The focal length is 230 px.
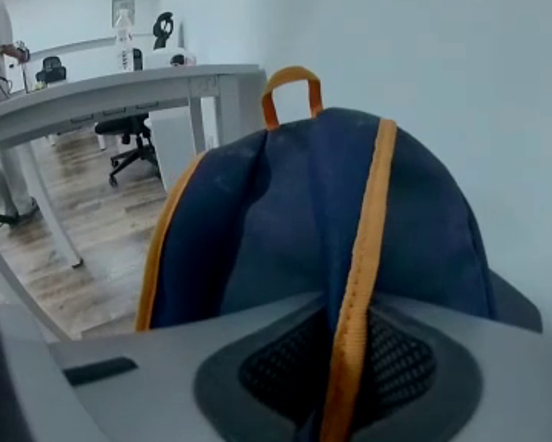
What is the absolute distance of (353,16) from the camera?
0.769 ft

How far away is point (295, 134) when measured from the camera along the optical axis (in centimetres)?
13.0

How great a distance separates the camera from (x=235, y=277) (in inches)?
5.21

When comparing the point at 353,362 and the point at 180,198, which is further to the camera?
the point at 180,198

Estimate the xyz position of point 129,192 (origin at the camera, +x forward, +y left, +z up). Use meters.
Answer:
(1.558, 1.032, 0.162)

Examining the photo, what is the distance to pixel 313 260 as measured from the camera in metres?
0.111

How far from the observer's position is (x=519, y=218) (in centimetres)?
15.5

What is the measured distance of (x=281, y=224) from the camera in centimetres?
12.2

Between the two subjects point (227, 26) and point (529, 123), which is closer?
point (529, 123)

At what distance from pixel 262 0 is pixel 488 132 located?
0.576 metres

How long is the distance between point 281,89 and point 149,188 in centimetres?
143.6

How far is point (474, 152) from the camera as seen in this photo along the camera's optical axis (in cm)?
17.5

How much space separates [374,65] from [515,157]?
0.704 ft

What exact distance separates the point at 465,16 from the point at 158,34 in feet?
6.590

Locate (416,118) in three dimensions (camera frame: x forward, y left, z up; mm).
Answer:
(222, -167, 122)

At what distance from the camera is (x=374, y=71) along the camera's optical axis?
24.5 centimetres

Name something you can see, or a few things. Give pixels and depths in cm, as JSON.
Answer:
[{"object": "orange-edged strap", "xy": [351, 312], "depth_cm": 8.6}]

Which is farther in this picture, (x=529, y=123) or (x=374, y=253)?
(x=529, y=123)
